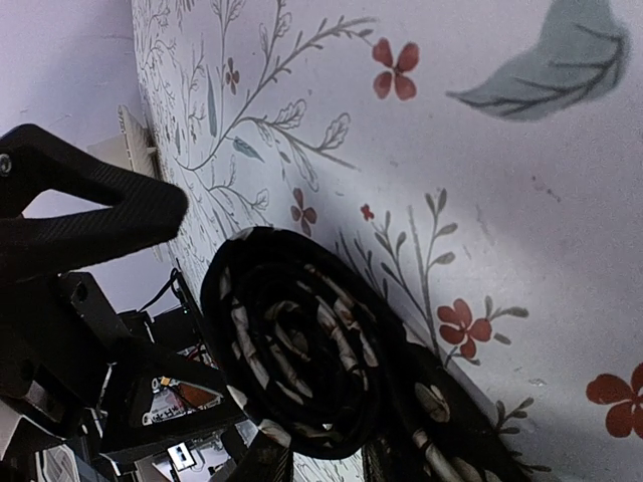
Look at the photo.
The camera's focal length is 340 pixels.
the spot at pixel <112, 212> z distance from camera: 2.6 in
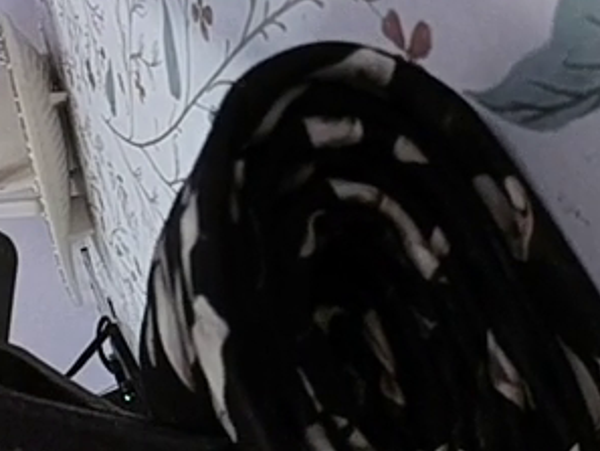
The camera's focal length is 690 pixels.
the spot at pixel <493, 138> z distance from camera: 3.1 in
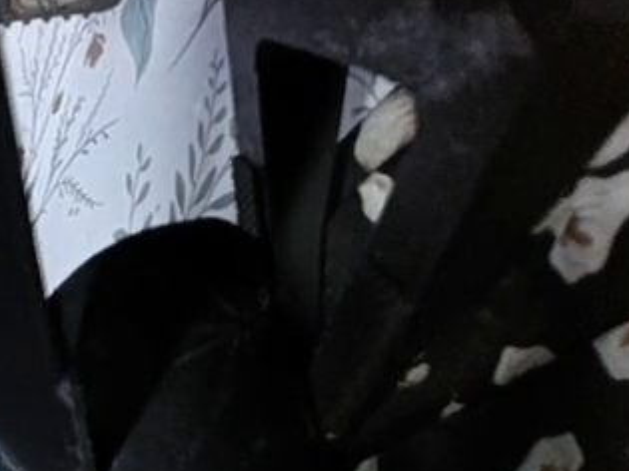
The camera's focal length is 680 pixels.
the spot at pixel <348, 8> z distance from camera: 2.8 in
